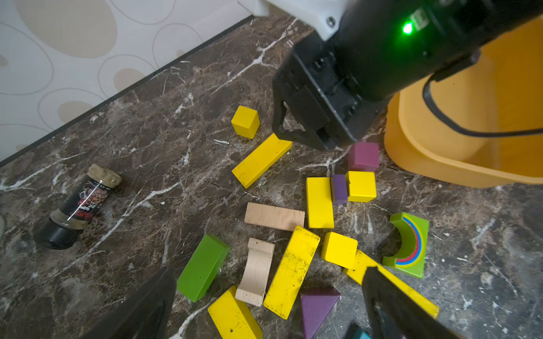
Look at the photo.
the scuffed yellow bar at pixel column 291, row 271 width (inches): 1.2
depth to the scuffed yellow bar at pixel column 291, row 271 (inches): 8.3
